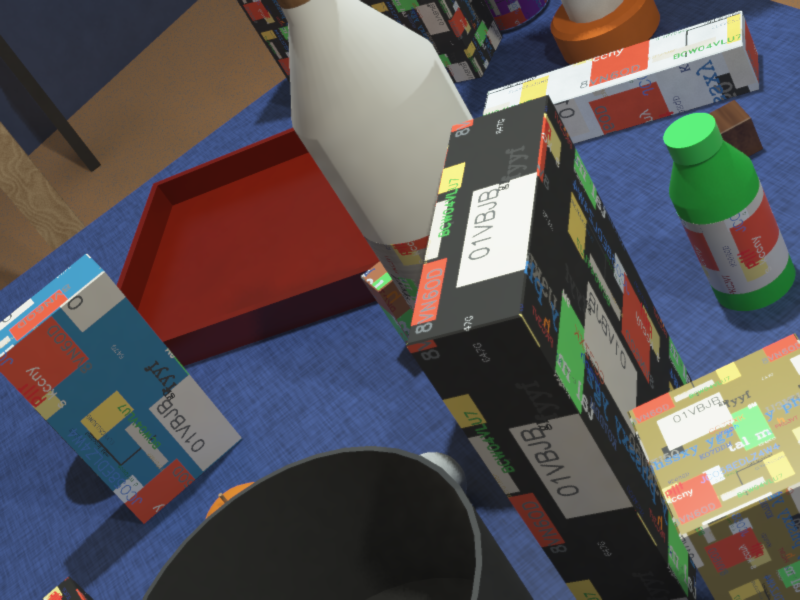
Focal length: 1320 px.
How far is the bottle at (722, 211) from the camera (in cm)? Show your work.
Physical size ~ 4.9 cm
Endpoints: (685, 229), (764, 193)
Size in pixels = sqrt((764 - 685)**2 + (229 - 193)**2) = 87 px
Depth = focal length * physical size / size in pixels = 1320 * 4.9 / 87 = 74.3 cm
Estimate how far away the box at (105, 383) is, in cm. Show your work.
Physical size ~ 17.4 cm
Endpoints: (32, 298), (191, 482)
Size in pixels = sqrt((191 - 32)**2 + (482 - 298)**2) = 243 px
Depth = focal length * physical size / size in pixels = 1320 * 17.4 / 243 = 94.5 cm
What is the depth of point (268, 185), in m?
1.188
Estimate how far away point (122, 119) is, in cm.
367.9
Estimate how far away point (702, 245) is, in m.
0.770
